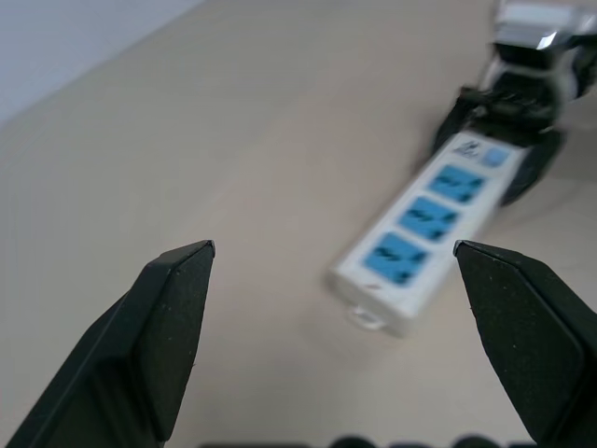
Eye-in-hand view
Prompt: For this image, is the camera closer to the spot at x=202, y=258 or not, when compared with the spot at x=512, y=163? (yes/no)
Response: Yes.

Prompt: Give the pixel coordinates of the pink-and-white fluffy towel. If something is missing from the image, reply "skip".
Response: skip

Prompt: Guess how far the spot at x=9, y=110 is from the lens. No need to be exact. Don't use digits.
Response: Four hundred ninety-eight millimetres.

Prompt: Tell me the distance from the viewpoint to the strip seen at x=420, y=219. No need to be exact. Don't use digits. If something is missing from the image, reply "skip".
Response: Two hundred sixty-two millimetres.

